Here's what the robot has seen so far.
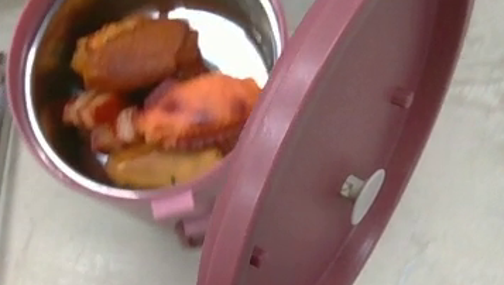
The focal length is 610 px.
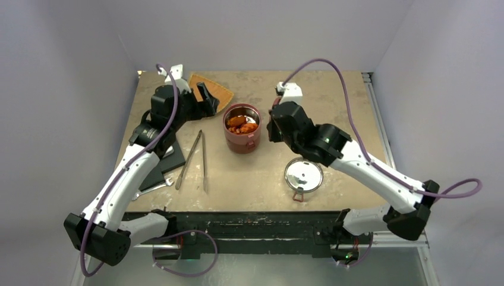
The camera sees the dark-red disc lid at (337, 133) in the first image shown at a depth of 19cm.
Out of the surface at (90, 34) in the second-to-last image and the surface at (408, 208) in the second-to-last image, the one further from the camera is the surface at (408, 208) in the second-to-last image.
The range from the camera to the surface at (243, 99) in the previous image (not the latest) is 32cm.
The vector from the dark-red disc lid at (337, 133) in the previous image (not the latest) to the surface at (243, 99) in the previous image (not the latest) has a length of 14cm.
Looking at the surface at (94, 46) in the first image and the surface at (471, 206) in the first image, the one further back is the surface at (471, 206) in the first image.
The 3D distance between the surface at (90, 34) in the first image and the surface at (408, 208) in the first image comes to 25cm.
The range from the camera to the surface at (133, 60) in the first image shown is 33cm.
